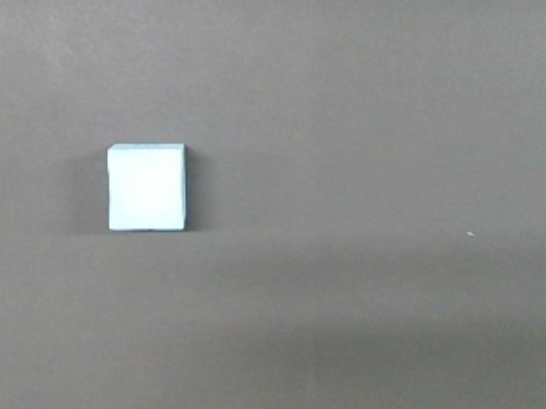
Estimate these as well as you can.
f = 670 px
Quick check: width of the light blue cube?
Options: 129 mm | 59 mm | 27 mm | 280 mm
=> 59 mm
